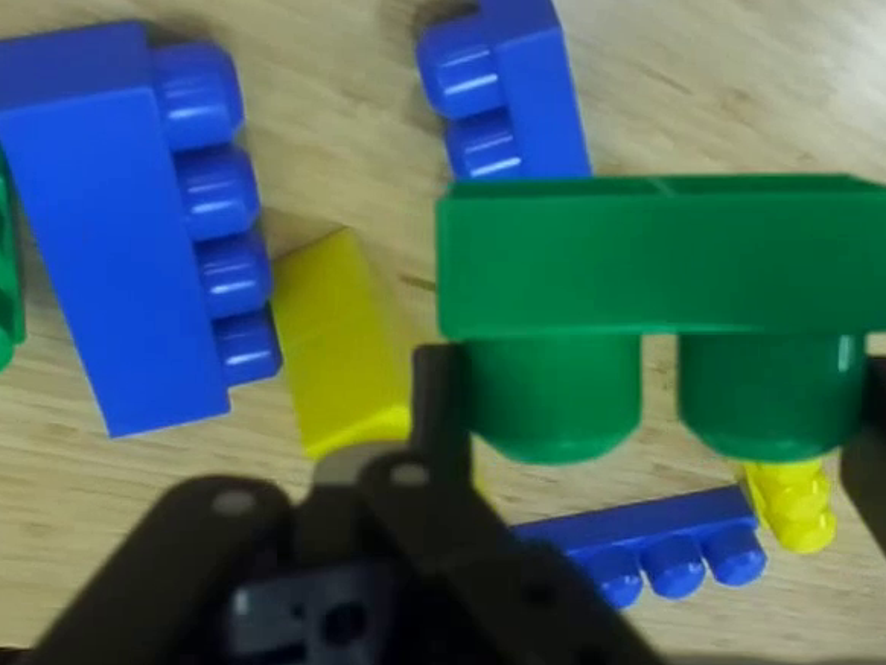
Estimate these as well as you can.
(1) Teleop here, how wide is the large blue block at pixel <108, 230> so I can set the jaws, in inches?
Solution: Probably around 2.3 inches.
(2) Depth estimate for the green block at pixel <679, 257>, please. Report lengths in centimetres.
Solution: It's roughly 13.5 centimetres from the lens.
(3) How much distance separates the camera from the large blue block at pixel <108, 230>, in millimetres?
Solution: Somewhere near 288 millimetres.
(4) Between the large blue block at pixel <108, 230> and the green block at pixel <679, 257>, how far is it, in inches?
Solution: approx 7.6 inches
